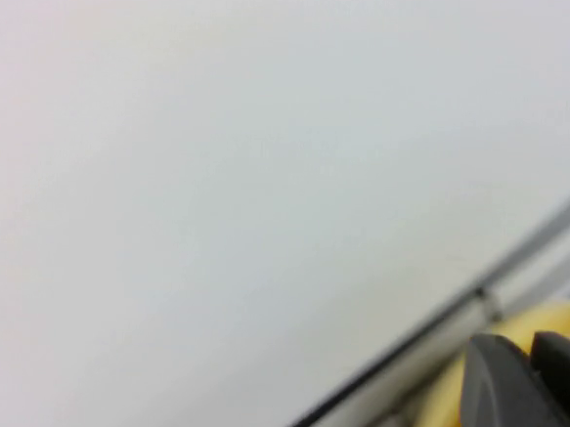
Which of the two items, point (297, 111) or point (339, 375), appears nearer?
point (297, 111)

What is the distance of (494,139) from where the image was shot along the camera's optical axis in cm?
40.0

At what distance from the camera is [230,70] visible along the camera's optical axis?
0.288 m

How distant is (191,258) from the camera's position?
327 millimetres

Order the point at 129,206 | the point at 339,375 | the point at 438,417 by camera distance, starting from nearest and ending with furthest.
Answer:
the point at 129,206 → the point at 438,417 → the point at 339,375

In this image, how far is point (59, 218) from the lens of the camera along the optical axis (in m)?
0.282

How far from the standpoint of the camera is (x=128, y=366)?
0.342 meters

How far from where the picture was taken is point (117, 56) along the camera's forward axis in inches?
10.29

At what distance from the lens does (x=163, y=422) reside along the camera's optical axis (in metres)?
0.377

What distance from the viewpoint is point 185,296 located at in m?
0.337

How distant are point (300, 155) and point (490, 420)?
25.3 cm

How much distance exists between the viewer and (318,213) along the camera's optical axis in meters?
0.356

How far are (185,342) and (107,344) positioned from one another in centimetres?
4.7

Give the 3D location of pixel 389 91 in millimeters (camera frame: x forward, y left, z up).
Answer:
(341, -60, 70)

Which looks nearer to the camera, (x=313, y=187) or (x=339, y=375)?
(x=313, y=187)

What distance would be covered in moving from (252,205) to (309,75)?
7.7cm

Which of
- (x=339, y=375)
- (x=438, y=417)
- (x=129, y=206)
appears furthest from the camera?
(x=339, y=375)

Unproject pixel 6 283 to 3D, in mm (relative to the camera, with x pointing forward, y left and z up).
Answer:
(285, 134, -34)

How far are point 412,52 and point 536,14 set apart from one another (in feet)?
0.309

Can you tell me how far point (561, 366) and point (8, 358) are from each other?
0.930 ft

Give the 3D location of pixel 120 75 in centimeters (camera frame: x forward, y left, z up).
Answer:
(26.5, 7.3, 6.1)

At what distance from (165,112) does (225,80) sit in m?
0.033

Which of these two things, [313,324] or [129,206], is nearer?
[129,206]
